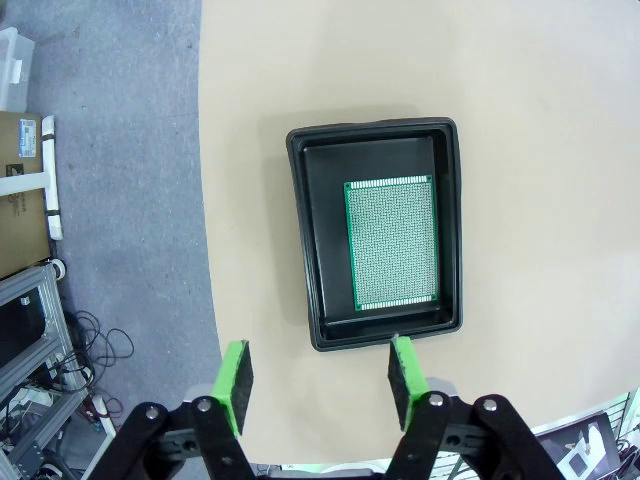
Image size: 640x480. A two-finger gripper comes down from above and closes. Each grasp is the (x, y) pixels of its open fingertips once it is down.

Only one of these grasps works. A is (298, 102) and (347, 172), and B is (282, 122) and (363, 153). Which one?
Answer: A

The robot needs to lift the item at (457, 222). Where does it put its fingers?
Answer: [[274, 206], [377, 199]]

